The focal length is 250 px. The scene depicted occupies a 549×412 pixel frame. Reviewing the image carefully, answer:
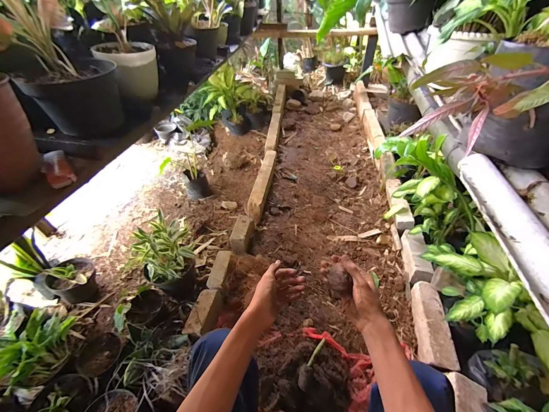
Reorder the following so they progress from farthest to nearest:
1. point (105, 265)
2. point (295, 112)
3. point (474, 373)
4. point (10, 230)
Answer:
point (295, 112) → point (105, 265) → point (474, 373) → point (10, 230)

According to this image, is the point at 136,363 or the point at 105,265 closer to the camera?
the point at 136,363

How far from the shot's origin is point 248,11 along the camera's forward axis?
157.1 centimetres

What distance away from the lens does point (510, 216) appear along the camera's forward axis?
0.398 m

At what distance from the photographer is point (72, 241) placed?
137.2 centimetres

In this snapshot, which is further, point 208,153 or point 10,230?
point 208,153

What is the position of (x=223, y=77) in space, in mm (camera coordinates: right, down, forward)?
(-393, -987, 1914)

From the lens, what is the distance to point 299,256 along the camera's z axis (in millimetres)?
1271

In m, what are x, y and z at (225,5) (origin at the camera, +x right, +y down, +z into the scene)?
(-0.259, -1.068, 1.328)

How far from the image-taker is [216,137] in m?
2.206

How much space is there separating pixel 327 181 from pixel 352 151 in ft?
1.299

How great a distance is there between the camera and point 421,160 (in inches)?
31.59

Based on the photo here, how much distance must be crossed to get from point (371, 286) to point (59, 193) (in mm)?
655

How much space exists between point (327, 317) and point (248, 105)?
179.9 centimetres

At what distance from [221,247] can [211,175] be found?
2.159 feet

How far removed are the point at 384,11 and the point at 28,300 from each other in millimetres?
2552

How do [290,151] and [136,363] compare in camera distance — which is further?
[290,151]

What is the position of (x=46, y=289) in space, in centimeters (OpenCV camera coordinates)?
(-96.5, 35.1, 105.5)

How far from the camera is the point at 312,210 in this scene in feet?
4.888

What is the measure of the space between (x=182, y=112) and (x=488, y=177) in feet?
7.122

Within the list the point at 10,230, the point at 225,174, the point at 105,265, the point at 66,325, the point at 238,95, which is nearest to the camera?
the point at 10,230

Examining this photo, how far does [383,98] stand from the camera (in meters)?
2.364

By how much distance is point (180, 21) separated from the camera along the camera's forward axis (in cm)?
95.3
